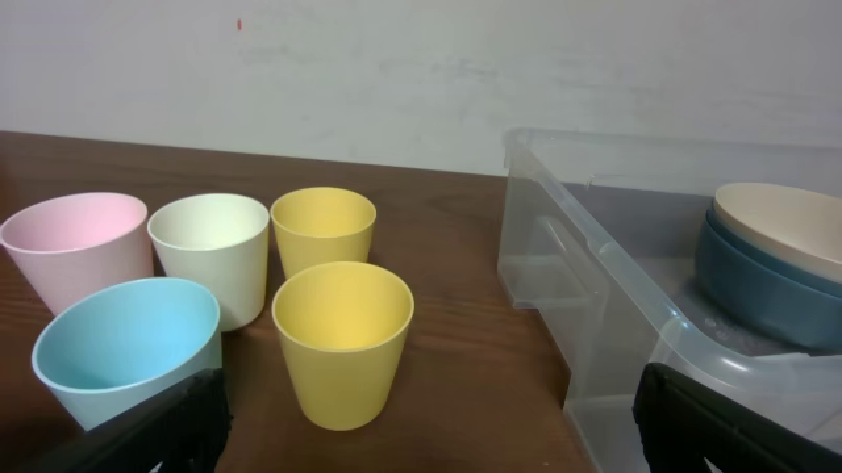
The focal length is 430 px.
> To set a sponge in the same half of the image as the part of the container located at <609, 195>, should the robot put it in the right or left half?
Right
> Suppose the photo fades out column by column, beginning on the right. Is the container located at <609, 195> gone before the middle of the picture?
Yes
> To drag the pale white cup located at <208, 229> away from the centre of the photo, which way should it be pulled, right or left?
Left
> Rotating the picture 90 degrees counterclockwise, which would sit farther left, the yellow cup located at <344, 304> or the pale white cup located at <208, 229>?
The pale white cup
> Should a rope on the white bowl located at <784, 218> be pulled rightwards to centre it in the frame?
No
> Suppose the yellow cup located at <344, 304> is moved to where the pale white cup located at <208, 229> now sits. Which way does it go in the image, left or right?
Left
